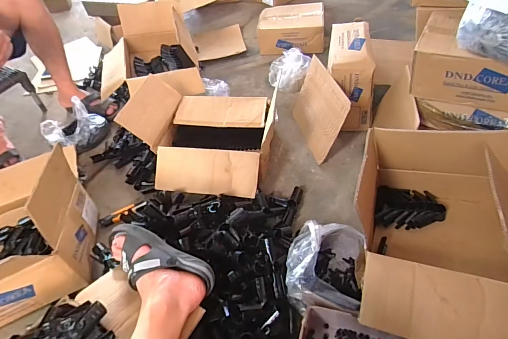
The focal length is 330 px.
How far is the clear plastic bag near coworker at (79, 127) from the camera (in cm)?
120.6
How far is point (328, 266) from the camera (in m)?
0.707
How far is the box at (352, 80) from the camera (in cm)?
119.6
